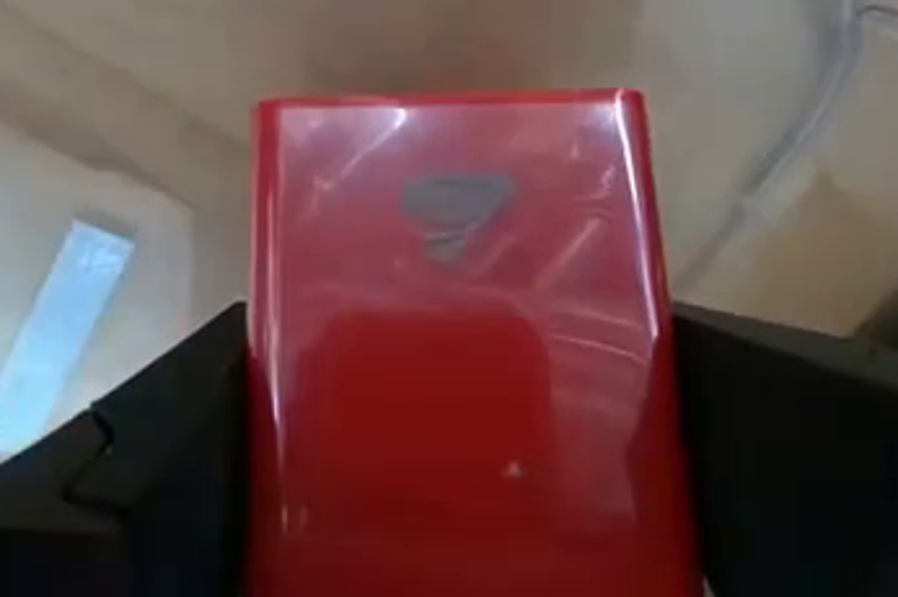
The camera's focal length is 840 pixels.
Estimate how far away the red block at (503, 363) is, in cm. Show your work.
Real size: about 4.5 cm
Edge pixels: (247, 371), (674, 358)
Size in pixels = sqrt((674 - 247)^2 + (371 - 358)^2) = 427 px
Distance from the camera = focal length * real size / size in pixels = 840 * 4.5 / 427 = 8.9 cm
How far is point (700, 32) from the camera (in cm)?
12.3
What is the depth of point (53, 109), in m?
0.11
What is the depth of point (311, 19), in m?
0.11
